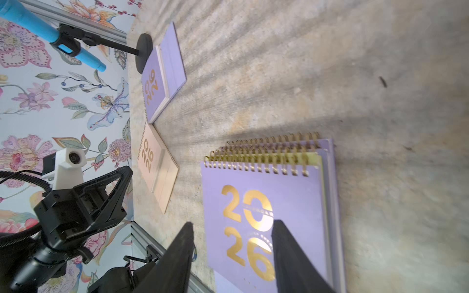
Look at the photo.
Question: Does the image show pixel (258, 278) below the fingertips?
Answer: yes

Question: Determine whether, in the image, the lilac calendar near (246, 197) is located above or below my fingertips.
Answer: above

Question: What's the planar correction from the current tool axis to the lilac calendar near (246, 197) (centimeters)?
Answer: 1.7 centimeters right; 3.7 centimeters down

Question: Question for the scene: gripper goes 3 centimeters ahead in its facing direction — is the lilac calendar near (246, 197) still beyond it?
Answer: yes

